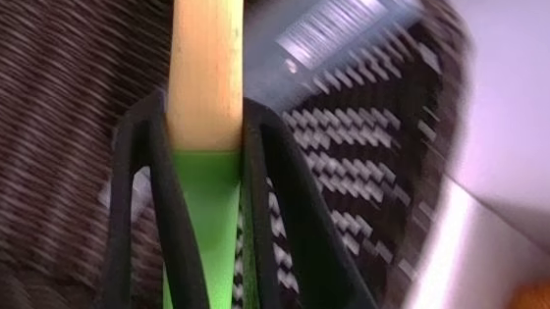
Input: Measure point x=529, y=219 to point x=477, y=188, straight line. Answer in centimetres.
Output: That's roughly 4.8 centimetres.
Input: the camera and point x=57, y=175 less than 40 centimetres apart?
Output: yes
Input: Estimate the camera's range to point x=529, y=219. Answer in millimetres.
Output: Approximately 475 millimetres.
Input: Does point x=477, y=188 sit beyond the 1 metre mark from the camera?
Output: no
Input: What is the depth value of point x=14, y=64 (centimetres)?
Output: 24.2 centimetres.
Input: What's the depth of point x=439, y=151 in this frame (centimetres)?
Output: Around 26.2 centimetres.
